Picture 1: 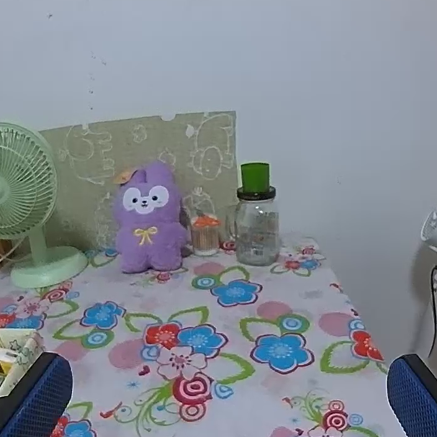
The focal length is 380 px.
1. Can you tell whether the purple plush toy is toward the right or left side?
left
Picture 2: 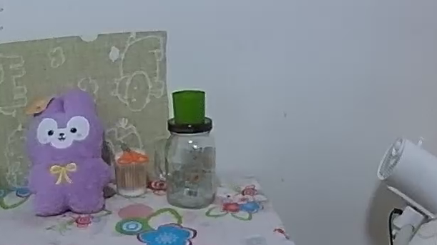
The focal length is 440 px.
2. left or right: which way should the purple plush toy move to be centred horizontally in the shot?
right
